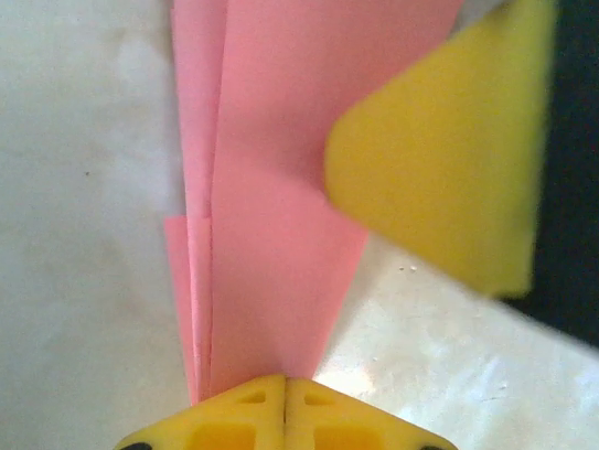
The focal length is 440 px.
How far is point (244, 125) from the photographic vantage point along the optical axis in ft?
0.272

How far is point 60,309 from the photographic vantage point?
7.5cm

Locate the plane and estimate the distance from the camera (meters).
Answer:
(279, 139), 0.086 meters

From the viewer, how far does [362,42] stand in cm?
9.4

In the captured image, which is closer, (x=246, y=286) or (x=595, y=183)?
(x=595, y=183)

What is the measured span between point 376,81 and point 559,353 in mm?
101

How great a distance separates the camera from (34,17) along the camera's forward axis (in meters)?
0.072

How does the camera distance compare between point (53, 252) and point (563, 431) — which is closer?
point (53, 252)

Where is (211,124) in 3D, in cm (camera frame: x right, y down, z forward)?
(-1.6, -1.9, 8.1)

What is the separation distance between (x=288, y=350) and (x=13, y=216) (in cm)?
5.8

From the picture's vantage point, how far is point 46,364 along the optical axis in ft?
0.244

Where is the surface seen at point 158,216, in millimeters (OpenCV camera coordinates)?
(-27, -2, 82)

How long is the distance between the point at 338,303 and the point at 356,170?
39 millimetres

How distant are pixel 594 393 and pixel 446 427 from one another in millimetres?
62

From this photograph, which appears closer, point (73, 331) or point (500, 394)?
point (73, 331)

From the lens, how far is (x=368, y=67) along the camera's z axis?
96 mm

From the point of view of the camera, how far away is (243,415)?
7.1 cm

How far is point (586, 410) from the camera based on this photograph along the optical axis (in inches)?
5.53
